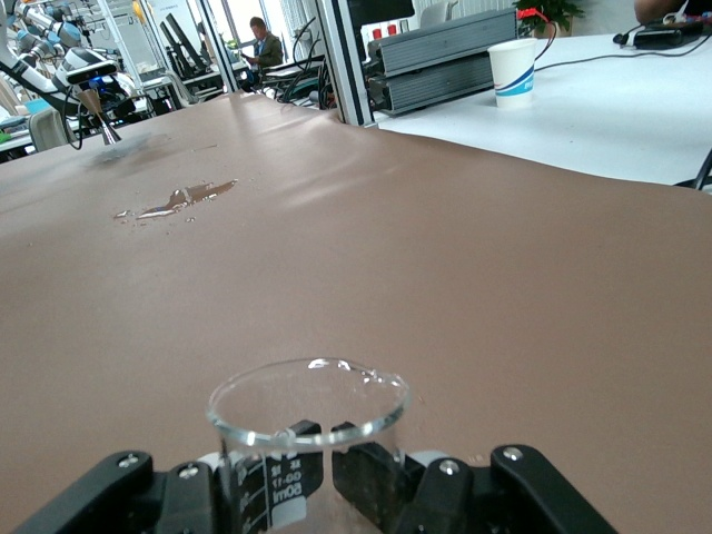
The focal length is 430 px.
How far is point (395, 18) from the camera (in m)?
0.971
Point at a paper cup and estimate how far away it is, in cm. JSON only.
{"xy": [513, 56], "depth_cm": 60.7}
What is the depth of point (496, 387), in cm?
20.4
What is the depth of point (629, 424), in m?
0.173
